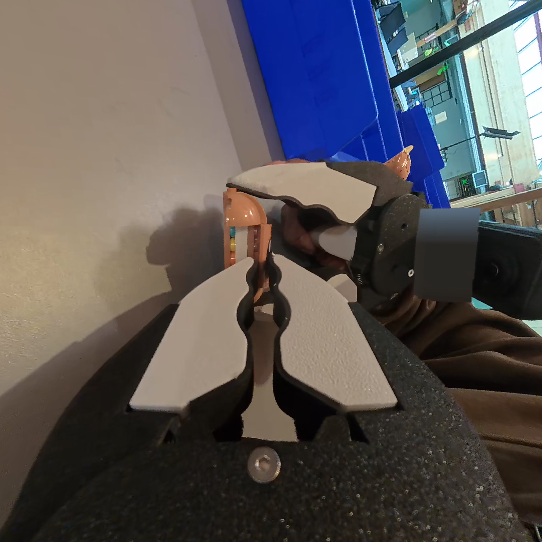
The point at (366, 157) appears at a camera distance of 0.433 meters.
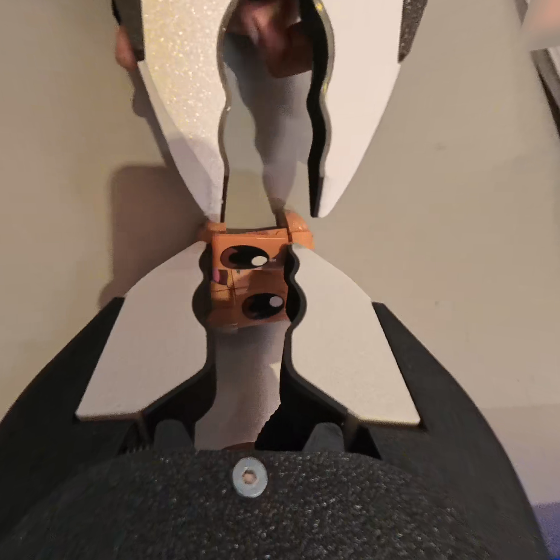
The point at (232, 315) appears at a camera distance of 0.147 meters.
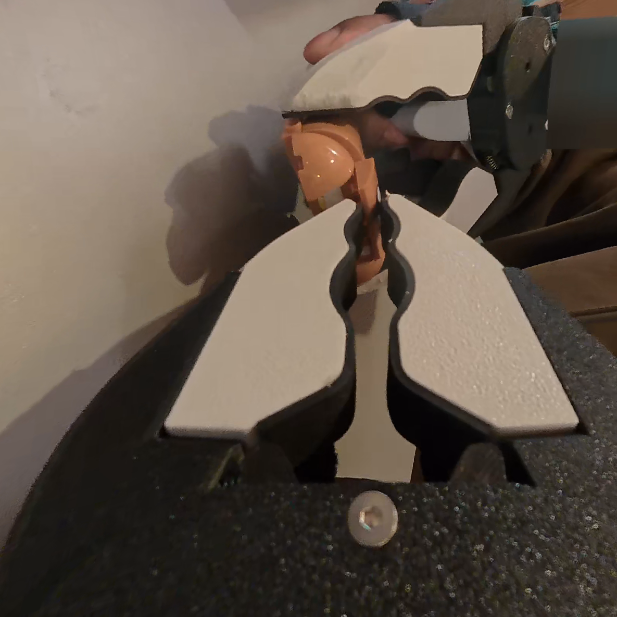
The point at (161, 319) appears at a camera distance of 0.149 meters.
